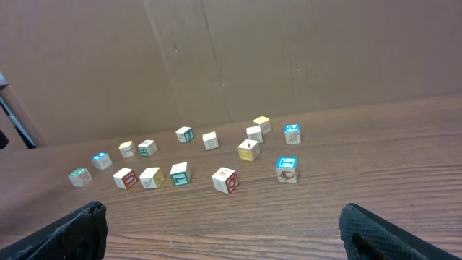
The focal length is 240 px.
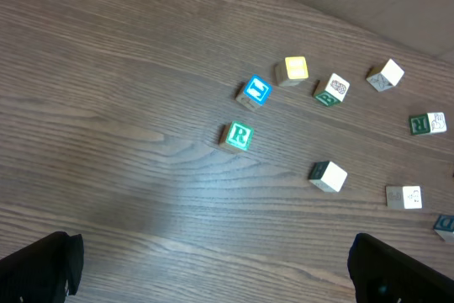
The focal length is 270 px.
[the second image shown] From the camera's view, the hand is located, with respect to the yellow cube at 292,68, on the left.
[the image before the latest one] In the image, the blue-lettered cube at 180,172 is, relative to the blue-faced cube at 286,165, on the left.
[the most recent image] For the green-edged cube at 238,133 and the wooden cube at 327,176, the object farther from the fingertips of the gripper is the wooden cube.
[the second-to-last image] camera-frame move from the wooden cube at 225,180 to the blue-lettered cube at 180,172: 8 cm to the left, 0 cm up and 5 cm forward
